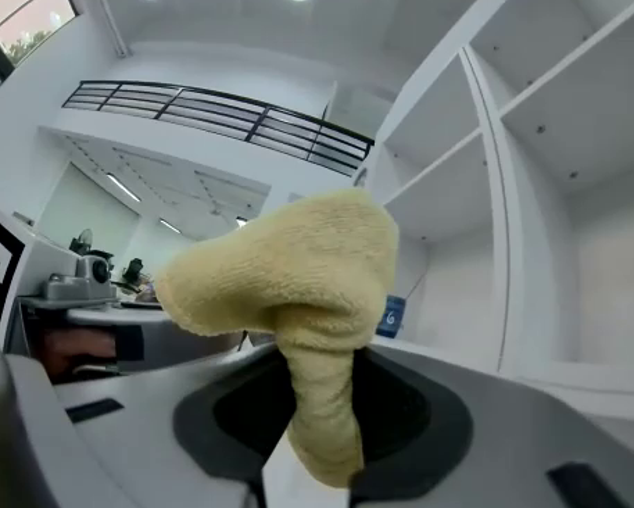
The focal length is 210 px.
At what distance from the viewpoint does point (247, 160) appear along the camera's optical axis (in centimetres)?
218.4

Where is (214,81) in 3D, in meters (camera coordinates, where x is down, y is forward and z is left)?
(-2.894, 2.707, 1.790)

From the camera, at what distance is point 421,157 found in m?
0.652

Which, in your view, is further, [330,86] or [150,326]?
[330,86]

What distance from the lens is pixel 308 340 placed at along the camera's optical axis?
2.95 inches

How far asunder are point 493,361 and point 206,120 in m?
3.422

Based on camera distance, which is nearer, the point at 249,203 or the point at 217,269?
the point at 217,269

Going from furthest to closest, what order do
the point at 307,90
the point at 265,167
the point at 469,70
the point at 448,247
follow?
the point at 307,90
the point at 265,167
the point at 448,247
the point at 469,70

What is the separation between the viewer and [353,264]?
0.073 metres

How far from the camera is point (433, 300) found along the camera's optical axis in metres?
0.533

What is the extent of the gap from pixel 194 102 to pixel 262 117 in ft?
3.774

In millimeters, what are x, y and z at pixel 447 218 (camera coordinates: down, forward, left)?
(-85, 456, -321)

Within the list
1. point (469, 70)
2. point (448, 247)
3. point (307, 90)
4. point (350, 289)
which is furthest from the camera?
point (307, 90)

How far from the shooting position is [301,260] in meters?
0.072

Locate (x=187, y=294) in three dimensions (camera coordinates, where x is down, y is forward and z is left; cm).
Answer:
(1.5, 6.9, 4.6)

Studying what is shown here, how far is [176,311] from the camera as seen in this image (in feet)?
0.230

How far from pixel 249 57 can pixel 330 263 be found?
15.529 ft

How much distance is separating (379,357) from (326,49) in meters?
4.171

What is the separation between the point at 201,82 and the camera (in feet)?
8.730

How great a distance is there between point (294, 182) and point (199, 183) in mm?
1935

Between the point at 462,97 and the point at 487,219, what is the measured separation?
338 mm

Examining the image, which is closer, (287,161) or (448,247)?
(448,247)

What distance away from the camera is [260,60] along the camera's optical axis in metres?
2.882
